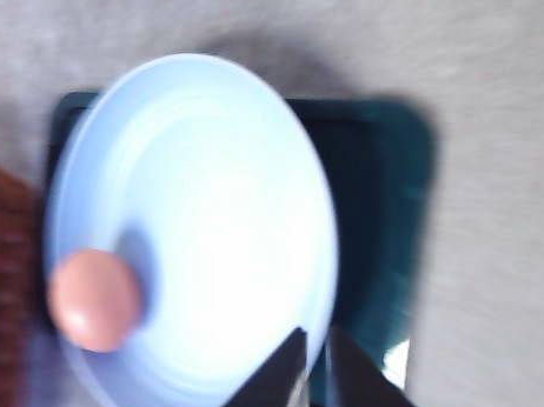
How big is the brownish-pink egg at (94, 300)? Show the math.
True span ~ 5.6 cm
Edge pixels: (94, 249), (94, 349)
Span in pixels = 349 - 249 = 100 px
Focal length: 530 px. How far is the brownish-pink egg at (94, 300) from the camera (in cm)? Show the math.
Distance = focal length * true span / span in pixels = 530 * 5.6 / 100 = 29.7 cm
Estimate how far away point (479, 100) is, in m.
0.229
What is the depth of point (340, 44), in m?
0.258
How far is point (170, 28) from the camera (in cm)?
30.7
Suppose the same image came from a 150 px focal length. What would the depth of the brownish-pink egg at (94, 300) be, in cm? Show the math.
Distance = focal length * true span / span in pixels = 150 * 5.6 / 100 = 8.4 cm
